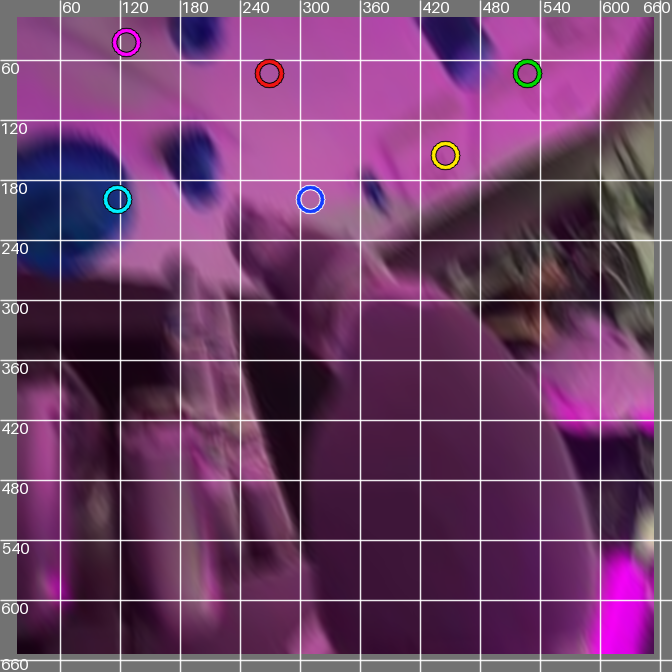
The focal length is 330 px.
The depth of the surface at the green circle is seventeen centimetres.
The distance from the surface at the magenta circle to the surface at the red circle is six centimetres.
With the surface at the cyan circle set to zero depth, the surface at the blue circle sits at eleven centimetres.
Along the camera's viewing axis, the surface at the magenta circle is seven centimetres out.
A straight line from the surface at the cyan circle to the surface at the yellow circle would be twenty-two centimetres long.
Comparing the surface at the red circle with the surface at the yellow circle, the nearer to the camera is the surface at the red circle.
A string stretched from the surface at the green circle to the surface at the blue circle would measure sixteen centimetres.
